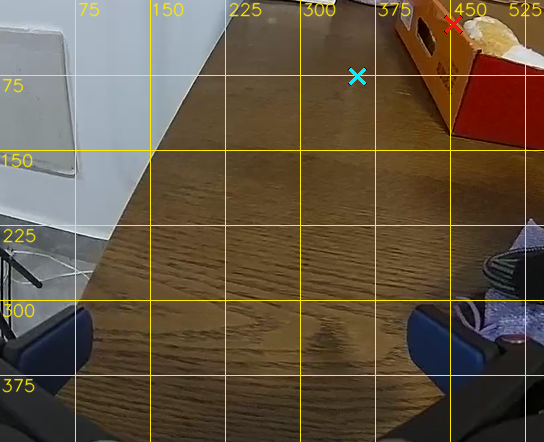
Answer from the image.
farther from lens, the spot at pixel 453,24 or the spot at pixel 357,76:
The spot at pixel 357,76
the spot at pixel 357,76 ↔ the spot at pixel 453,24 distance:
9.8 centimeters
